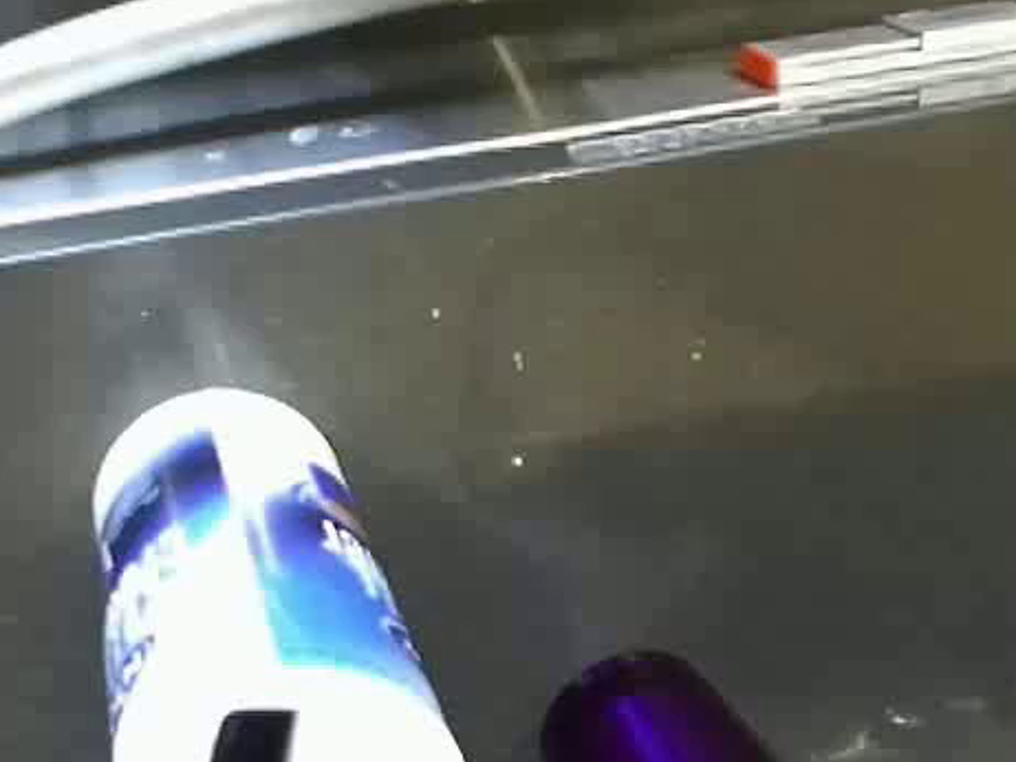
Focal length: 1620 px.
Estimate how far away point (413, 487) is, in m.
0.520
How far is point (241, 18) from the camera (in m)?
0.522
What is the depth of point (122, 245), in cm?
46.4
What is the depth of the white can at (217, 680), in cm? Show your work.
True size ≈ 7.4 cm
Edges: (107, 688), (421, 668)
Size in the image = √((421 − 107)² + (688 − 668)²) = 315 px
Depth = focal length × true size / size in the image = 1620 × 7.4 / 315 = 38.1 cm
